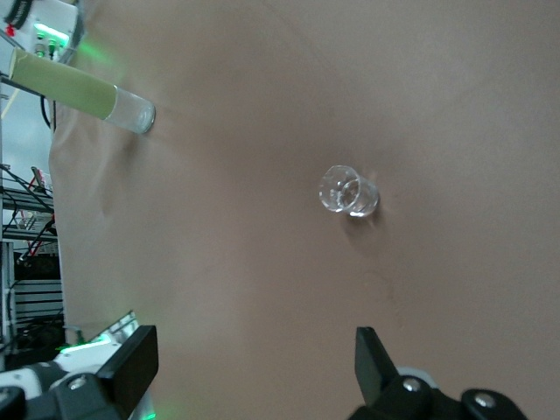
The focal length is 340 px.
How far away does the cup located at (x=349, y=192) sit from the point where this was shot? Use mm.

The camera is 411 mm from the cup located at (x=349, y=192).

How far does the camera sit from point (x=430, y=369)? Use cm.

33.0 cm.

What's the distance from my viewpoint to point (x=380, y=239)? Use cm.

37.9 cm.

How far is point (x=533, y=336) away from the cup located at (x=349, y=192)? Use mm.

Looks like 224 mm.

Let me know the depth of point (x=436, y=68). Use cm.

37.3 cm, roughly.

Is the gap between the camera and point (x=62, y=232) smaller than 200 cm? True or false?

True.

